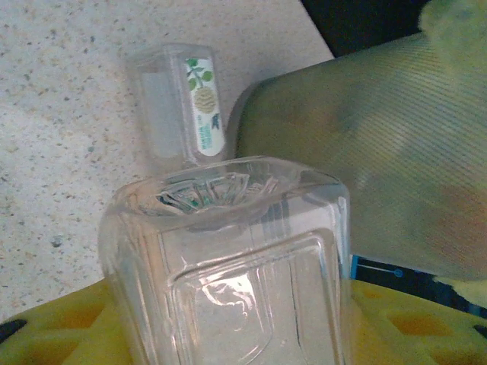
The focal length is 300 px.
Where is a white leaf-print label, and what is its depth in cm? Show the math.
Position in the image: (208, 128)
Edge pixels: (198, 58), (212, 155)
Size in the image = sqrt((212 - 198)**2 + (155 - 58)**2) = 98 px
True size ~ 7.7 cm
Distance = focal length * true size / size in the image = 300 * 7.7 / 98 = 23.6 cm
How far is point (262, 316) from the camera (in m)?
0.072
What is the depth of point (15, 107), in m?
0.189
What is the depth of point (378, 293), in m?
0.076
